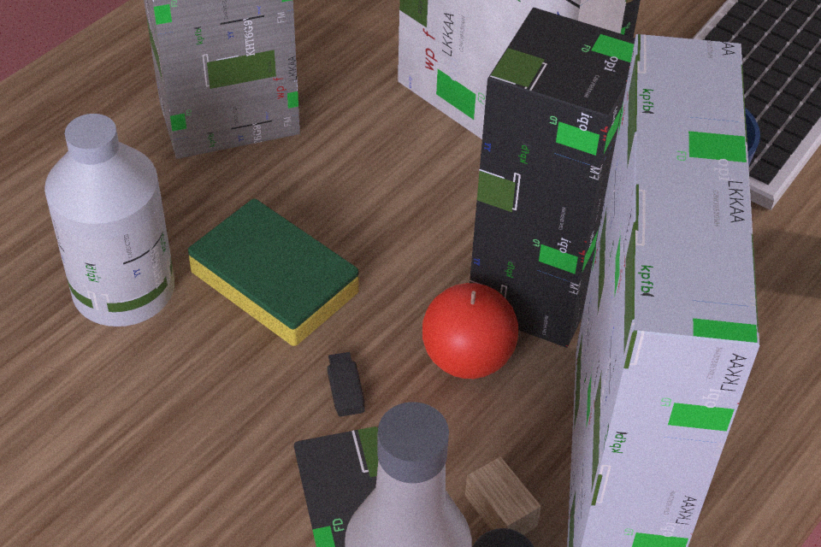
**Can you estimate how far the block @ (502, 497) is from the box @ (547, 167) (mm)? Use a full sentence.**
The block @ (502, 497) lies at a distance from the box @ (547, 167) of about 193 millimetres.

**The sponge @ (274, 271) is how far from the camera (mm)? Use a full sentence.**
Seen from the camera, the sponge @ (274, 271) lies at a depth of 907 millimetres.

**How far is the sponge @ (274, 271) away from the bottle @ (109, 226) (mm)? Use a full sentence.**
Taking depth into account, the sponge @ (274, 271) and the bottle @ (109, 226) are 121 millimetres apart.

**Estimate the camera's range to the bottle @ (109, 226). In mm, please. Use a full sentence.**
The camera's distance to the bottle @ (109, 226) comes out to 833 millimetres.

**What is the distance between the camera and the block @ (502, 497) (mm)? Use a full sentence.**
The distance from the camera to the block @ (502, 497) is 802 millimetres.

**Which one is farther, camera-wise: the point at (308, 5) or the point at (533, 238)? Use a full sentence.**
Between the point at (308, 5) and the point at (533, 238), the greater distance from the camera belongs to the point at (308, 5).

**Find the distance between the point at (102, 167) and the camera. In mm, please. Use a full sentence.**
The distance between the lens and the point at (102, 167) is 823 millimetres.

